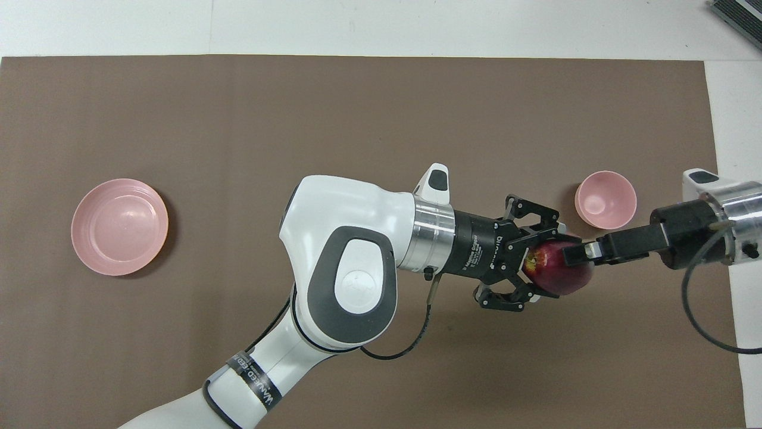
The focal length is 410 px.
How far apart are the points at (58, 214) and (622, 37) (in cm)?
131.7
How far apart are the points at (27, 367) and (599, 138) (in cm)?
129.4
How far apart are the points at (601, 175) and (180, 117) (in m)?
0.919
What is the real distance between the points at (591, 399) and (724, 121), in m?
0.686
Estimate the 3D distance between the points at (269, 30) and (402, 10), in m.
0.314
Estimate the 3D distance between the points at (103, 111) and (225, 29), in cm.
32.6
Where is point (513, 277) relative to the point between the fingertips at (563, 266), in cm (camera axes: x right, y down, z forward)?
-7.3, 1.0, -2.7
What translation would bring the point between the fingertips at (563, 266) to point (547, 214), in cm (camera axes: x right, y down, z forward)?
-3.6, -6.7, -3.9
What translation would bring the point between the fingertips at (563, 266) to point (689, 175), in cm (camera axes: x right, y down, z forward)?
15.9, -11.7, -0.4
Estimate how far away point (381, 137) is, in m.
0.905
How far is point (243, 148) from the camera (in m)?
0.896
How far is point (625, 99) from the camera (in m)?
0.926
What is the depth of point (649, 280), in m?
0.861
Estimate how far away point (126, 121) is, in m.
0.901
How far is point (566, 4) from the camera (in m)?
0.963
